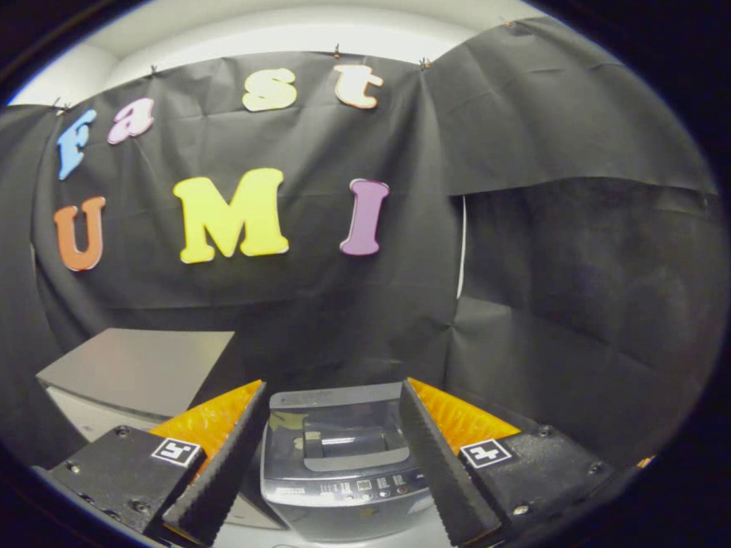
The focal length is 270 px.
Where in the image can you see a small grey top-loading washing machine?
(342, 468)

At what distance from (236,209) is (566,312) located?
1042 mm

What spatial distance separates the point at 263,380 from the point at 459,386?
72.8 centimetres

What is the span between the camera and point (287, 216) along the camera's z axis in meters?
0.793

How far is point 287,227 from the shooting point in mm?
800

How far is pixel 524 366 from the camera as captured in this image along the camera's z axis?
2.173 feet

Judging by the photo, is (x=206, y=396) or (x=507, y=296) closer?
(x=206, y=396)

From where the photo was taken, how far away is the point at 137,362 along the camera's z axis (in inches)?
12.29

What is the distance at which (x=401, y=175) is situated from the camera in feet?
2.859

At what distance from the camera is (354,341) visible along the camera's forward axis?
3.155 feet

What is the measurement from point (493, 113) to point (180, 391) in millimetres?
1126

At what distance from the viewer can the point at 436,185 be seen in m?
0.855

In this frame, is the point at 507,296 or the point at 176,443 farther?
the point at 507,296

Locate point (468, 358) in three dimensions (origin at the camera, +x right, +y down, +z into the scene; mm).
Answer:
(357, 324, 813)

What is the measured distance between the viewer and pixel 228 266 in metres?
0.766

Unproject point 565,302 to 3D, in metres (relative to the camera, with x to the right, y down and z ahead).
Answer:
(0.575, 0.085, 0.591)

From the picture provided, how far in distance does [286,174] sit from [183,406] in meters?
0.769

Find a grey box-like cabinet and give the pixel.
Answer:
[139,373]

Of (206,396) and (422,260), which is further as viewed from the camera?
(422,260)
